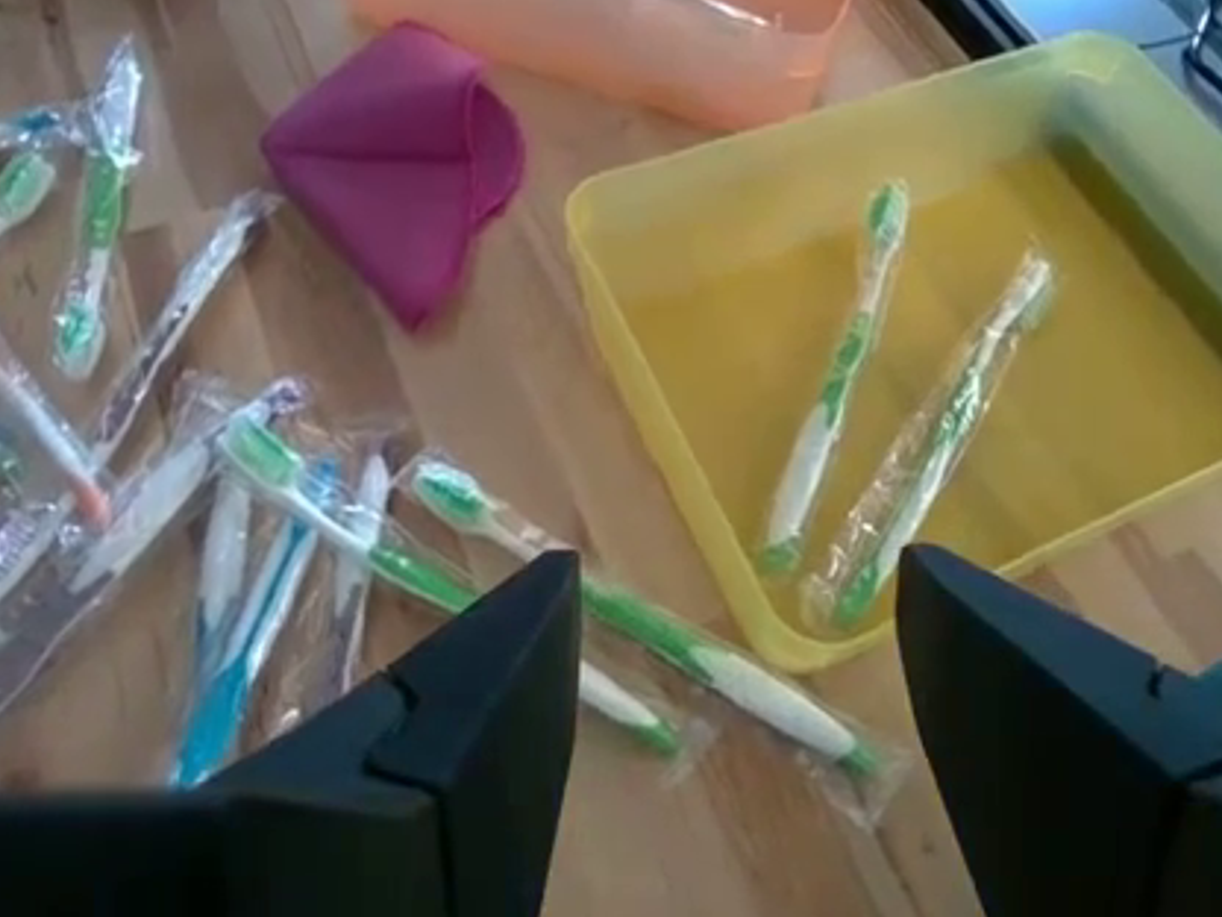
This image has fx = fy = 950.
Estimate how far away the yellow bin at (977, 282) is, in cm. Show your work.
Actual size ≈ 18.9 cm
Edges: (884, 88), (1098, 533)
Apparent size = √((1098 − 884)² + (533 − 88)²) = 494 px
Distance = focal length × actual size ÷ apparent size = 950 × 18.9 ÷ 494 = 36.3 cm
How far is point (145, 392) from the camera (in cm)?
35.7
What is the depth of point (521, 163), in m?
0.421
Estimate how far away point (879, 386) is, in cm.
37.6
